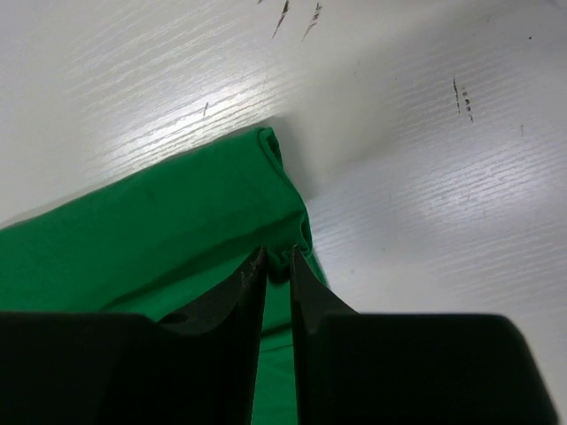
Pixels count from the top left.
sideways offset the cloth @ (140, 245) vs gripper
Left: 80 mm.
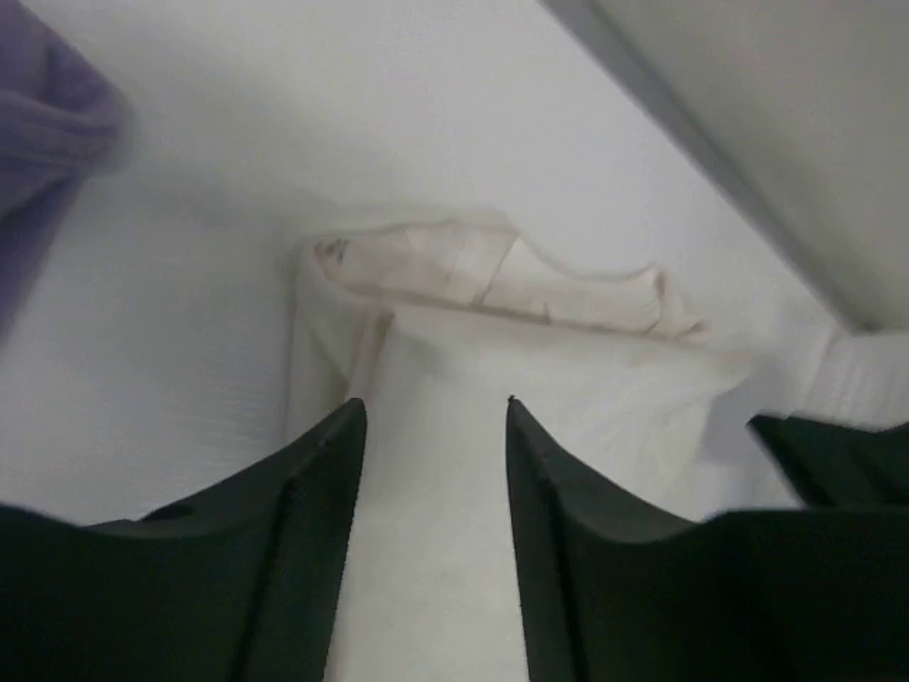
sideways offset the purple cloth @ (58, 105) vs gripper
Left: 95 mm.
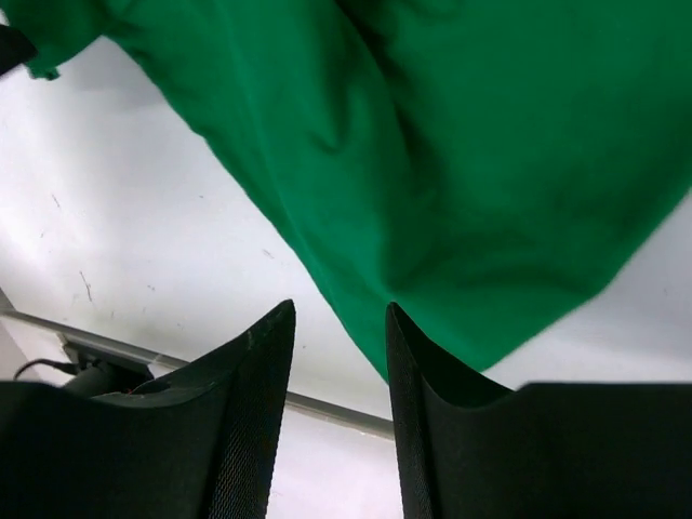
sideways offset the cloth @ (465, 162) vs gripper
Right: 50 mm.
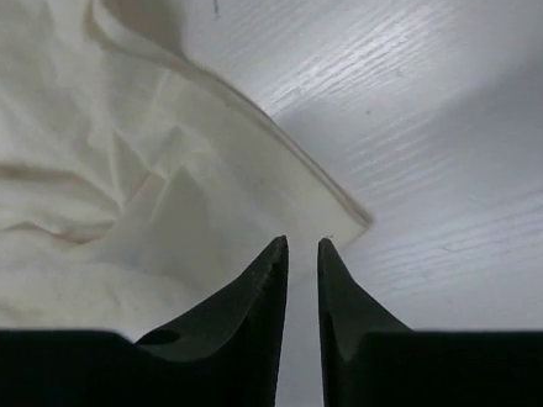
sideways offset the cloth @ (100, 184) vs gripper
Left: 132 mm.
